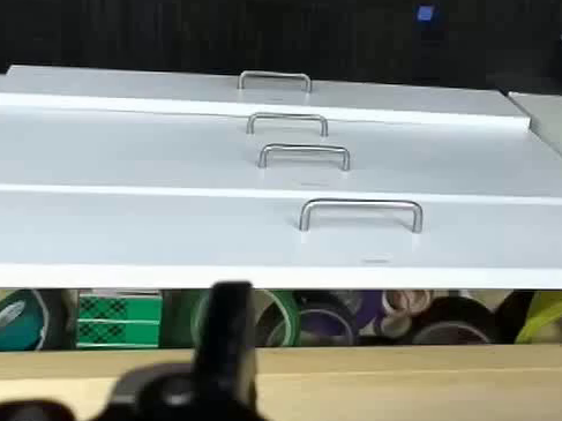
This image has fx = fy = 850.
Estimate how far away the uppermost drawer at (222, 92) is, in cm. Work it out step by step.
True span: about 76.3 cm
Opposite edges: (4, 83), (516, 106)
Apparent span = sqrt((516 - 4)^2 + (106 - 83)^2) = 513 px
Depth = focal length * true span / apparent span = 850 * 76.3 / 513 = 126.4 cm
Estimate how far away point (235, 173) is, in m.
0.972
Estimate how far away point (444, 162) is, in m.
1.089
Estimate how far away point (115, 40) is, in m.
1.374
